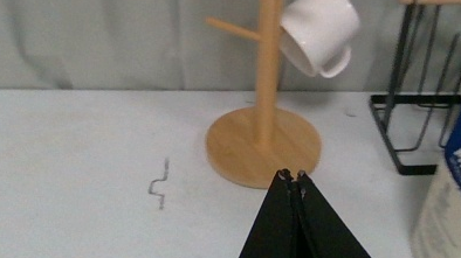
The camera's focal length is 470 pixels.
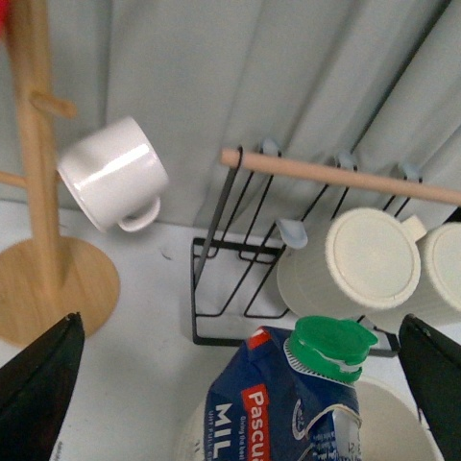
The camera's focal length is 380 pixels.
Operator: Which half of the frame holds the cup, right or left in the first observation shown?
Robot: Right.
